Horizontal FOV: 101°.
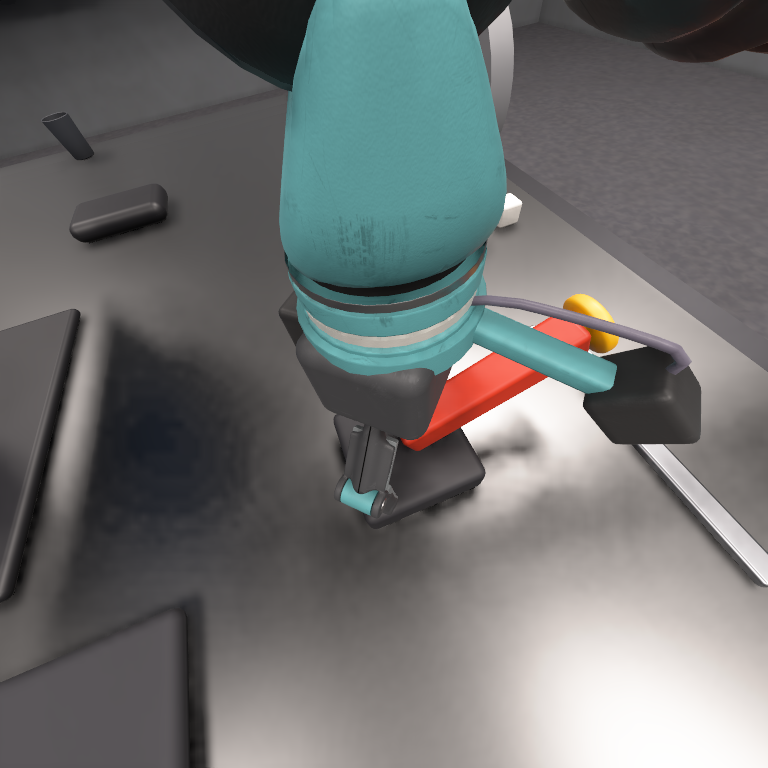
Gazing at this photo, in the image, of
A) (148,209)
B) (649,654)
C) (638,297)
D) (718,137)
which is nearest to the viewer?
(649,654)

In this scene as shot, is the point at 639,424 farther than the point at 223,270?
No

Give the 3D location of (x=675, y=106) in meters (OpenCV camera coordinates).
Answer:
(1.976, -1.881, 2.136)

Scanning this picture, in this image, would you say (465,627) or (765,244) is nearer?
(465,627)

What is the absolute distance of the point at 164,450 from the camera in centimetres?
28.1

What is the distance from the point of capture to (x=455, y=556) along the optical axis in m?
0.214

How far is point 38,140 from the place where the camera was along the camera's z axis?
2939 mm

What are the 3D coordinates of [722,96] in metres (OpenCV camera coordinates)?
(2.304, -1.957, 2.145)

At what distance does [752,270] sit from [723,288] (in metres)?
0.181

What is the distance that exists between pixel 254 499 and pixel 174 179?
25.28 inches

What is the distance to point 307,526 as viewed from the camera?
23.4 centimetres

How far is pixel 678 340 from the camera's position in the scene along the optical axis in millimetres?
288

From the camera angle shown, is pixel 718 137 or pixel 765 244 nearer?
pixel 765 244

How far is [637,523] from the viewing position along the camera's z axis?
0.214 meters

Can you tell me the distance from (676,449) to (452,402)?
0.602 feet

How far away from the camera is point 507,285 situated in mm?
347

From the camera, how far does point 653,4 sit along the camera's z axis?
0.050 m

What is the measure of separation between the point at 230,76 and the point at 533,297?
4.308 metres

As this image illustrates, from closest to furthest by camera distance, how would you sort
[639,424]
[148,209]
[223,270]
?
[639,424]
[223,270]
[148,209]

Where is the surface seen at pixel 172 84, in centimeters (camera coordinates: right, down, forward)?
(-199.2, -282.1, 296.9)

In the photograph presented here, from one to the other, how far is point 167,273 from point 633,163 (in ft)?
8.133

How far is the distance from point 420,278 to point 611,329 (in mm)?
57

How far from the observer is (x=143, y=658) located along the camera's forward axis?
187mm
